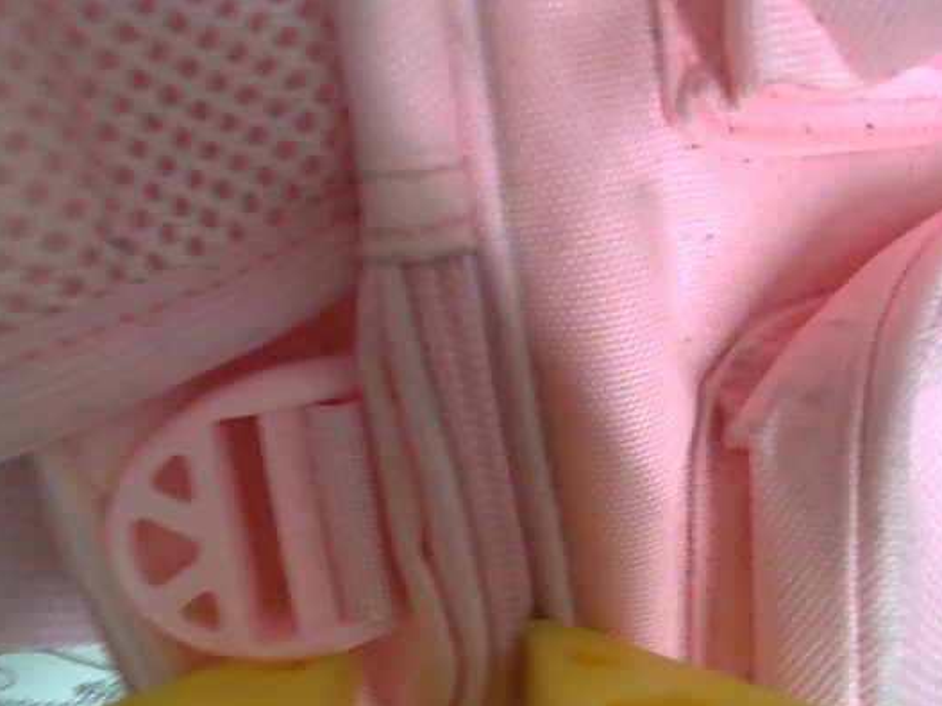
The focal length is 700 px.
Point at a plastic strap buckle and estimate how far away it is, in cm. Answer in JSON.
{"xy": [224, 533], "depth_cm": 8.2}
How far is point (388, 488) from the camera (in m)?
0.085
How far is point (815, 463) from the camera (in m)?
0.103
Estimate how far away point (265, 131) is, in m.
0.078
